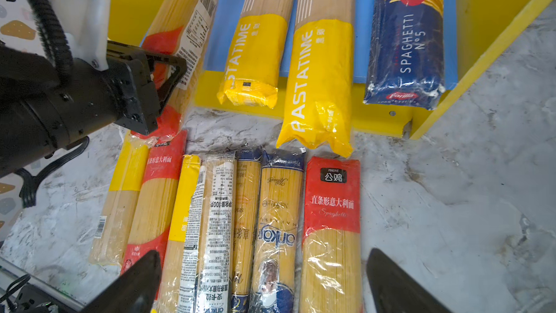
Left or right of the claw is the Barilla pack at column 405, row 77? right
Find the offset of the yellow pack at column 317, row 112 from the fingertip point, expressed in the gripper frame. Give it in centimeters. right 5.8, up 1.3, forward 14.6
How much approach distance remains between the fingertips and the Barilla pack at column 405, row 77, in centimeters? Just the number. 14.0
From the wrist camera's point of view, how high or low is the Barilla pack at column 405, row 77 relative to the gripper's aim, in centimeters? up 4.8
